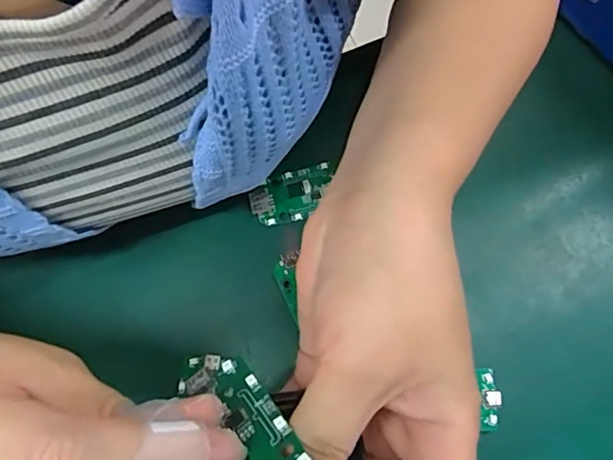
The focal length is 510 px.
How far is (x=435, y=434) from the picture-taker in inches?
5.72

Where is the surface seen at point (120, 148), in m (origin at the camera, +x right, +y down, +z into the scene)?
(-0.077, -0.033, 0.219)

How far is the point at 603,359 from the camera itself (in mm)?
264

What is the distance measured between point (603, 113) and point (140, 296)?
29.3 cm

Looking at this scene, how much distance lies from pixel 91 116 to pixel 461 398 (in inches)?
6.64

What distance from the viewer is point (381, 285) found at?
0.14 metres

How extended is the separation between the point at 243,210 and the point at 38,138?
0.12m

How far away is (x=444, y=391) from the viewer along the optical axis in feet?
0.47

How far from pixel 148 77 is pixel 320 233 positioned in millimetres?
93

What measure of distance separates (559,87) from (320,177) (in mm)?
155

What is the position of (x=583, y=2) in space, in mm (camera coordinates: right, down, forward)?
(165, -135, 300)

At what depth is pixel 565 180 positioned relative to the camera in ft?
0.95

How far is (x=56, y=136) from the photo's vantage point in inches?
8.00

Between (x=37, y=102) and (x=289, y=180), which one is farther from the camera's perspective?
(x=289, y=180)

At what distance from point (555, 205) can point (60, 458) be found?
27.4 cm

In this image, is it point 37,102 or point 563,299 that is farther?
point 563,299

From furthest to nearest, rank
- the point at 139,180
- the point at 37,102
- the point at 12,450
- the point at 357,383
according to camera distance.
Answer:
the point at 139,180
the point at 37,102
the point at 357,383
the point at 12,450

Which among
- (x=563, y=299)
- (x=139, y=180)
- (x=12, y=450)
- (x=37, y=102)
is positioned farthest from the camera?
(x=563, y=299)

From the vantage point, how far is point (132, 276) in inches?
11.59

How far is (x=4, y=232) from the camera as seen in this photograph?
233 millimetres

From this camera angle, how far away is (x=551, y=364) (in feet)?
0.87

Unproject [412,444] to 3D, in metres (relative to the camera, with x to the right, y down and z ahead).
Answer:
(0.033, 0.067, 0.152)

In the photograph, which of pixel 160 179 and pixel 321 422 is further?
pixel 160 179
